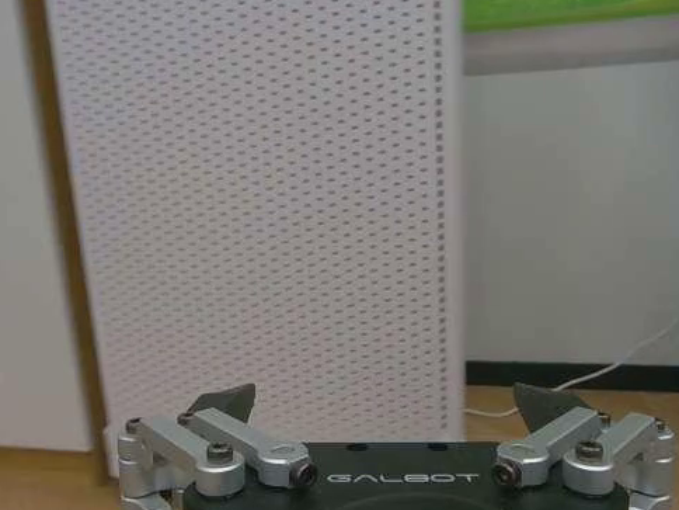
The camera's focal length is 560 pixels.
Question: If I'm looking through this camera, how far away is pixel [507, 127] (centimetres)? Just the number.
Answer: 114.8

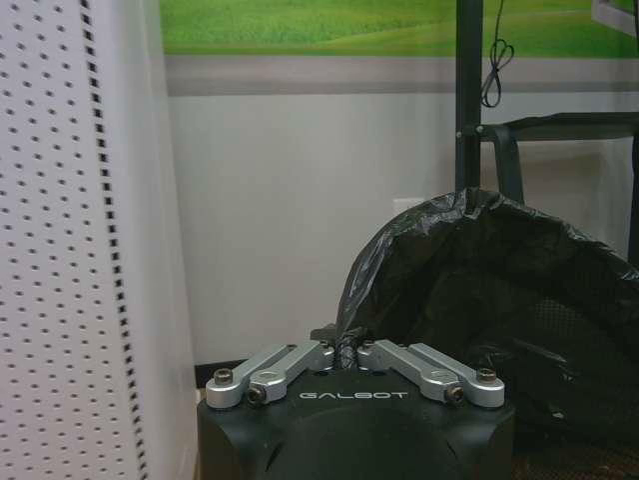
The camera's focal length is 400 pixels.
Question: If I'm looking through this camera, how far away is pixel [231, 286] (centimetres)? Just the number.
Answer: 94.7

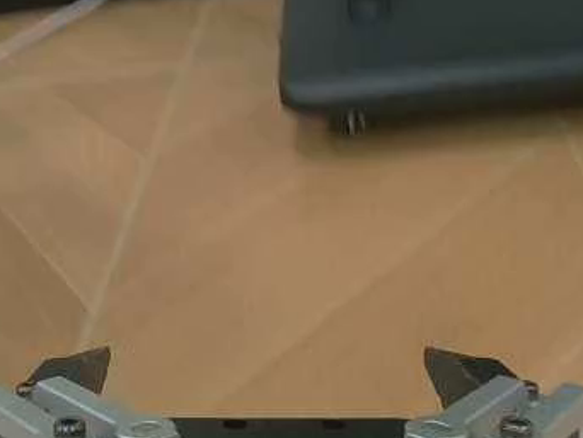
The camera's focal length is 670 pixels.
Question: If I'm looking through this camera, how far away is pixel [103, 70] (centimetres)? Just the number.
Answer: 84.8

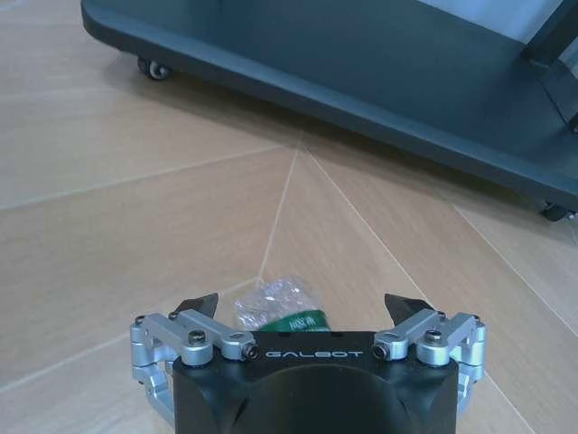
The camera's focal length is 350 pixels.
Question: If I'm looking through this camera, how far away is pixel [391, 159] (centimetres)? Just the number.
Answer: 46.1

